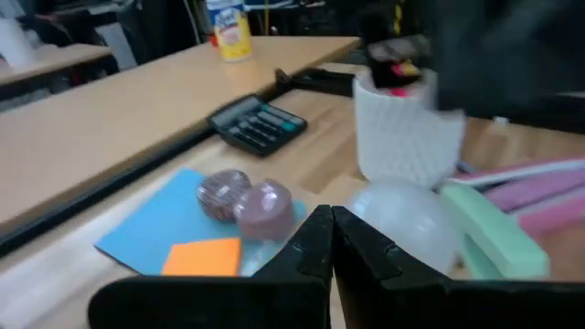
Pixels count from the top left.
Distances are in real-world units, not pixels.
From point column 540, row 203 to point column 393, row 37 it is 8.3 in.
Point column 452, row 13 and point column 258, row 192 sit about 9.2 in from each other.
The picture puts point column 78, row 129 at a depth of 27.1 in.
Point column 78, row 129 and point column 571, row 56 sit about 33.2 in from each other.
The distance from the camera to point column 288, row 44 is 42.2 in.
